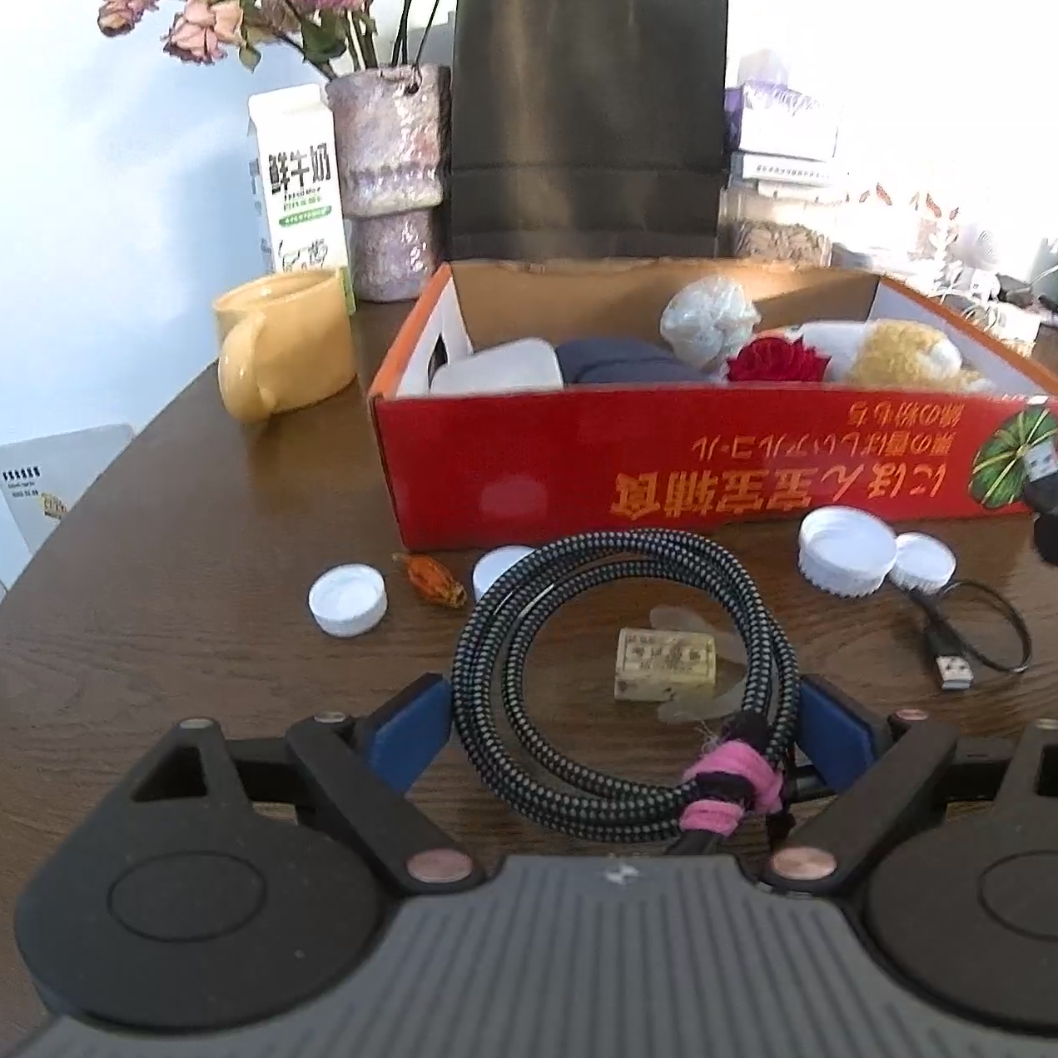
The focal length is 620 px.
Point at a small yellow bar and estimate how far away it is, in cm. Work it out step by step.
Pixel: (665, 666)
Opposite edges: (615, 663), (716, 668)
Size in pixels = sqrt((716 - 615)^2 + (668 - 663)^2) = 101 px
Actual size ≈ 3.2 cm
Depth = focal length * actual size / size in pixels = 620 * 3.2 / 101 = 19.6 cm
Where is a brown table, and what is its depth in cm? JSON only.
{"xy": [170, 642], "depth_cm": 20.0}
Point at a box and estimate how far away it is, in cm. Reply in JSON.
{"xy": [711, 467], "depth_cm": 24.0}
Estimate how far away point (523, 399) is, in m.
0.210
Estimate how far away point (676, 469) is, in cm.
23.8
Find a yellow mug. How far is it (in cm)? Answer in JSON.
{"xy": [282, 350], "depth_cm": 33.5}
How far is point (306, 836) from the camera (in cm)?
5.8
